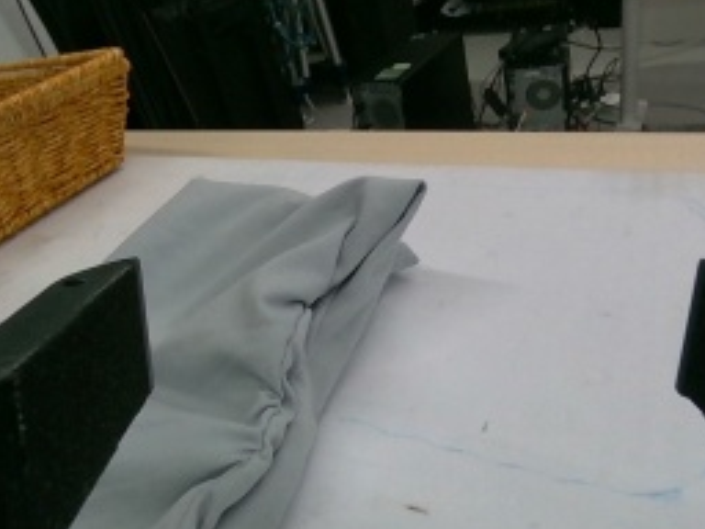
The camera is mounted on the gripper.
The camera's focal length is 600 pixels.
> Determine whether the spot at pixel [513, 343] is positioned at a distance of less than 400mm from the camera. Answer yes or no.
yes
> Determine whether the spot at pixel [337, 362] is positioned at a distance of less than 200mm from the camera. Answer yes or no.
no
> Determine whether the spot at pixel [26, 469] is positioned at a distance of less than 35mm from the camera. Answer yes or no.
no
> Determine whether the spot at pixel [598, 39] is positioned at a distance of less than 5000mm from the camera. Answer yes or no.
yes
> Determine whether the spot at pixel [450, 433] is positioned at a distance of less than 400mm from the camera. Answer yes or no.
yes
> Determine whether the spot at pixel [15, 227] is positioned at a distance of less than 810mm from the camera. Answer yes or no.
yes
